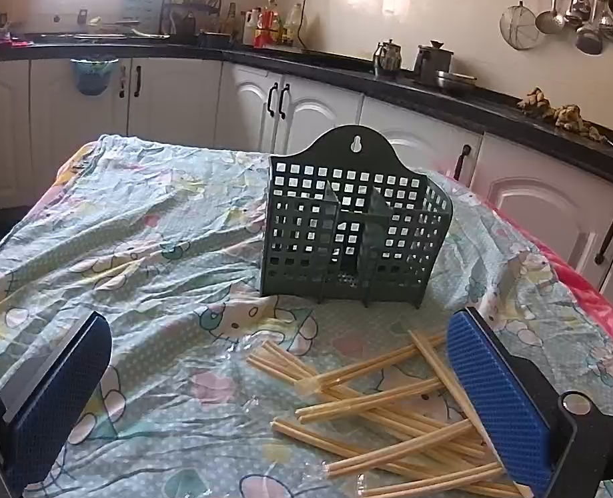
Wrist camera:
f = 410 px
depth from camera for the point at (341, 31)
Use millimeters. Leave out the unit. 1799
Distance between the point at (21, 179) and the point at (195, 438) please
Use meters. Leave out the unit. 1.519
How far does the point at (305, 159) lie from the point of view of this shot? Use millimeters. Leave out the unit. 411
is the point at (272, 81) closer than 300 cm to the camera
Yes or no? yes
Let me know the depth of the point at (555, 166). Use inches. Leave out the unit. 29.0
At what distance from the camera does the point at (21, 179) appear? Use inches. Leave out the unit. 51.1
